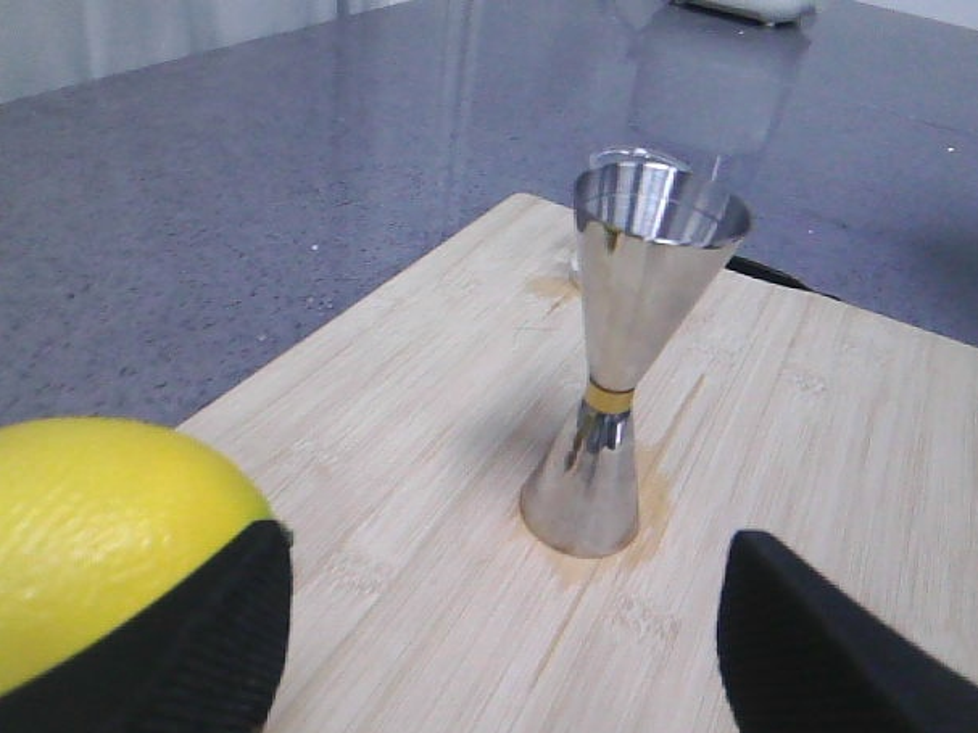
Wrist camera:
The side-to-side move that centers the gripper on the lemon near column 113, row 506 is 0.081 m left.
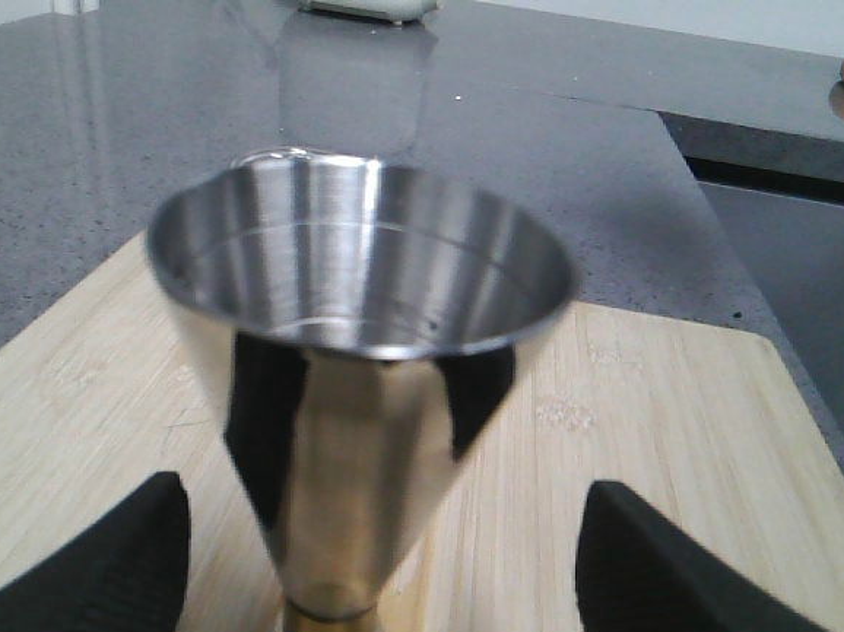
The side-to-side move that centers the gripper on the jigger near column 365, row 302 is 0.003 m left.
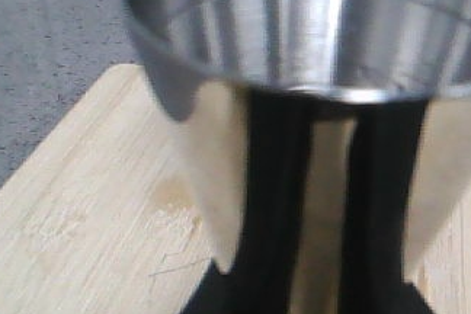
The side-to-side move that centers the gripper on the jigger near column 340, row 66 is 0.005 m right.
